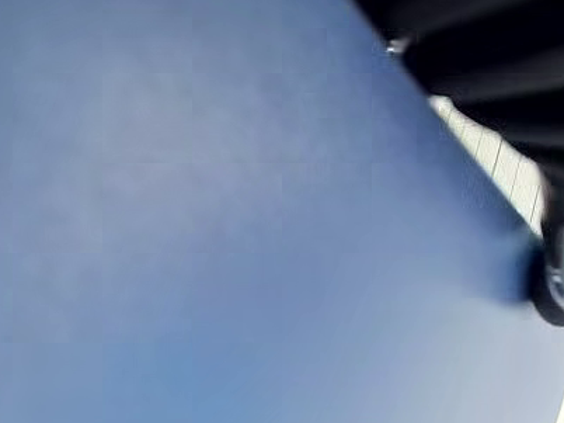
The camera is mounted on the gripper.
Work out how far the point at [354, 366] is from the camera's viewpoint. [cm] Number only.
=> 6.5
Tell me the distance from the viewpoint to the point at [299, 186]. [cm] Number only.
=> 5.9
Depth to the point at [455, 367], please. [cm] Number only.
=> 8.2
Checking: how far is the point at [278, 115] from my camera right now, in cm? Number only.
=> 5.7
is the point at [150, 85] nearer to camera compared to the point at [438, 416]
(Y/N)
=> Y.
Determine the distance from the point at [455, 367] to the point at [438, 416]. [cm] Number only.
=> 1.0
